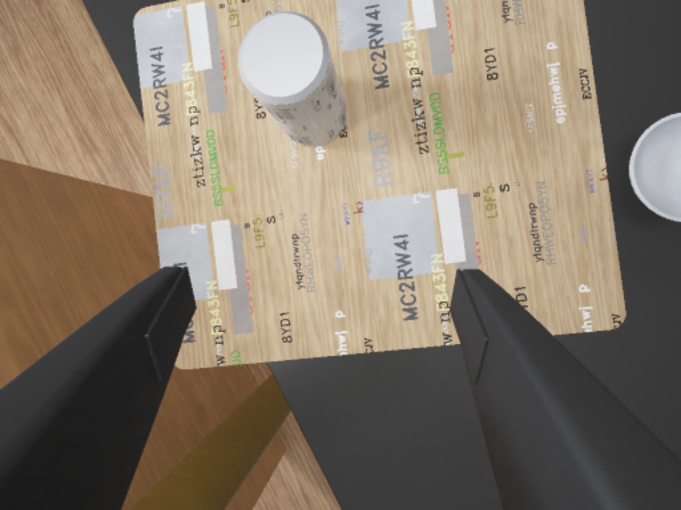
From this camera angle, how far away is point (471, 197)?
1.301 ft

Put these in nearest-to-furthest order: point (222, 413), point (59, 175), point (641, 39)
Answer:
point (641, 39)
point (59, 175)
point (222, 413)

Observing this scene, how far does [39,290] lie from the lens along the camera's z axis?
2.193ft

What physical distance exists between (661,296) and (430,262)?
20.3cm

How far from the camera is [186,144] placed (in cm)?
43.2

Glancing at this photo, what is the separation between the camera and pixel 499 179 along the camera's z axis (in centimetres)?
39.4

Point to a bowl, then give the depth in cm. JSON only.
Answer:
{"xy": [659, 168], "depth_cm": 37.3}

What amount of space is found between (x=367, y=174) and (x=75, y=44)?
1313 mm

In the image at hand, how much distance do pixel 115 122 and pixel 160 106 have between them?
0.977 metres

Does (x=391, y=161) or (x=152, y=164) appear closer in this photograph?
(x=391, y=161)

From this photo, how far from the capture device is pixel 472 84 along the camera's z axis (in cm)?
39.7

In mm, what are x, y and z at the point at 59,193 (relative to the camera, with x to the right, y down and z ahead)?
(-549, -121, 830)

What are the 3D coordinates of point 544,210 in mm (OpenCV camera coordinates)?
(186, -41, 388)

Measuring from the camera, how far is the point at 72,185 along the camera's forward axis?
2.894 feet

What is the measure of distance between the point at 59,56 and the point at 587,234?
4.950 feet

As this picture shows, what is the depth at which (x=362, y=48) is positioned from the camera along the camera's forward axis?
0.411m

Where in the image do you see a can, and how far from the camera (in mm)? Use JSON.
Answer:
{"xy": [294, 77], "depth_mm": 294}

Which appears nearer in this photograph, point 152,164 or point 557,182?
point 557,182

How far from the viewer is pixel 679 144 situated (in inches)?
14.59
